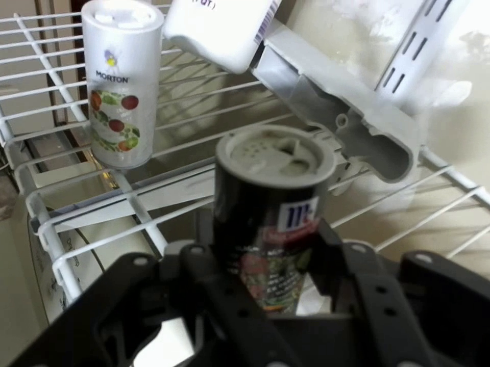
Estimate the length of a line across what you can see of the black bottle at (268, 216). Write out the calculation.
Physical size ≈ 3.7 cm
Edge pixels: (214, 202), (316, 229)
Size in the image = √((316 - 214)² + (229 - 202)²) = 106 px
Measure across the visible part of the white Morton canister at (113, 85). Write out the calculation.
Physical size ≈ 3.9 cm
Edge pixels: (87, 85), (158, 85)
Size in the image = 158 - 87 = 71 px
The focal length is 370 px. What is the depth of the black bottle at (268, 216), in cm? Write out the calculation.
Depth = focal length · physical size / size in the image = 370 · 3.7 / 106 = 12.9 cm
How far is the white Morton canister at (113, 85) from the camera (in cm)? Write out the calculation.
Depth = focal length · physical size / size in the image = 370 · 3.9 / 71 = 20.3 cm
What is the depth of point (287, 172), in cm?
12.2
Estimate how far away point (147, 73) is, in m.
0.20
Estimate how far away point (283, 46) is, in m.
0.34
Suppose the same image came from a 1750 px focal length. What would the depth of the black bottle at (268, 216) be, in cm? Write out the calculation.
Depth = focal length · physical size / size in the image = 1750 · 3.7 / 106 = 61.1 cm
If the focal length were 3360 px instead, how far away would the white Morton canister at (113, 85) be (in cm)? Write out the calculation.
Depth = focal length · physical size / size in the image = 3360 · 3.9 / 71 = 184.6 cm
